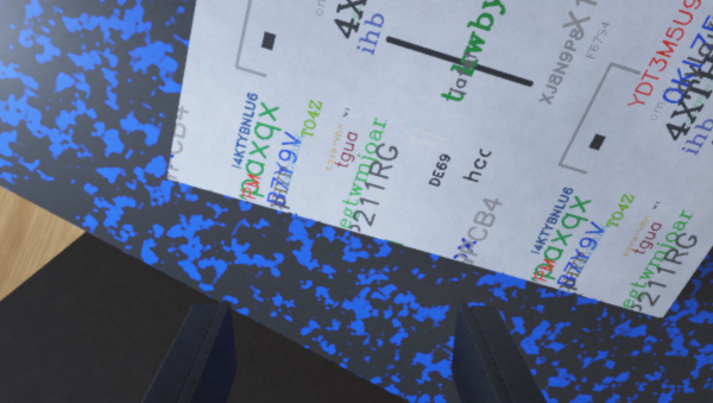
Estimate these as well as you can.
<question>The spot at pixel column 574, row 325 vs the spot at pixel column 191, row 12: is the first one nearer the camera?
A. No
B. Yes</question>
<answer>A.</answer>
<question>What distance is there between the spot at pixel column 109, row 31 and the book seen at column 509, row 69?
A. 32.0 cm
B. 14.7 cm</question>
<answer>B.</answer>
<question>Depth estimate for the book seen at column 509, row 69, please.
A. 14.5 cm
B. 67.2 cm
C. 144.8 cm
D. 31.2 cm</question>
<answer>A.</answer>
<question>If I'm looking through this camera, how far away is the spot at pixel column 239, row 16?
A. 19.6 cm
B. 13.6 cm</question>
<answer>B.</answer>
